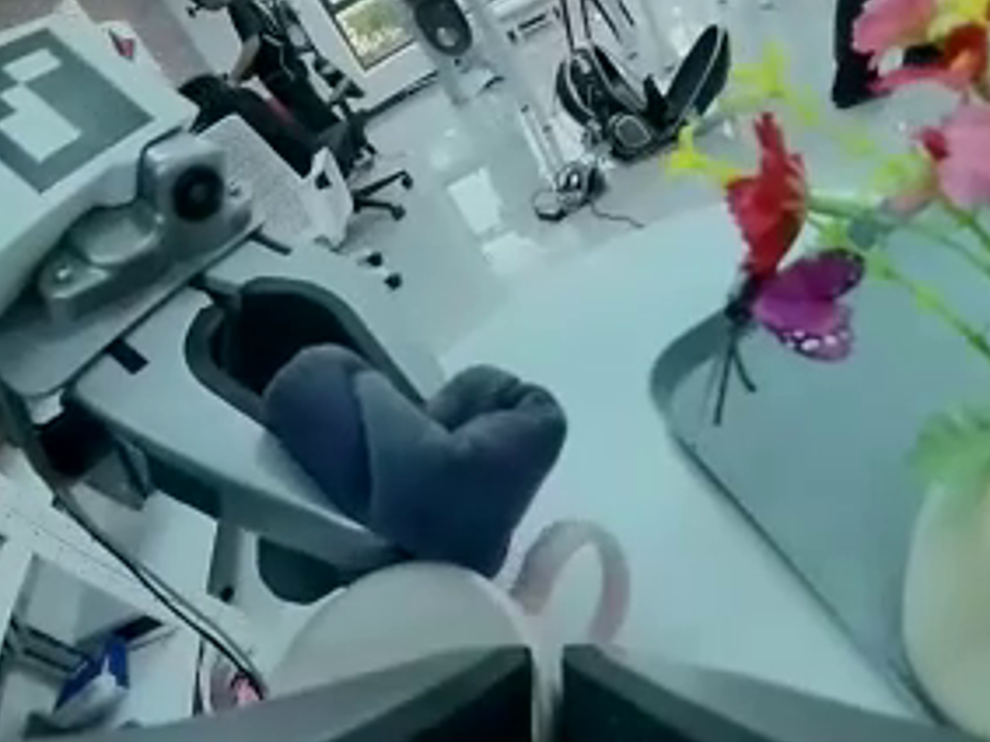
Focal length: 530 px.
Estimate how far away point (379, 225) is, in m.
2.374
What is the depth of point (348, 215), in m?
1.726
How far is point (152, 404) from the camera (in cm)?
12.4
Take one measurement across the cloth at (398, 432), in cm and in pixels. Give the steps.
True size: about 7.4 cm
Edge pixels: (278, 372), (531, 499)
Size in the image = sqrt((531 - 278)^2 + (499 - 372)^2) = 283 px
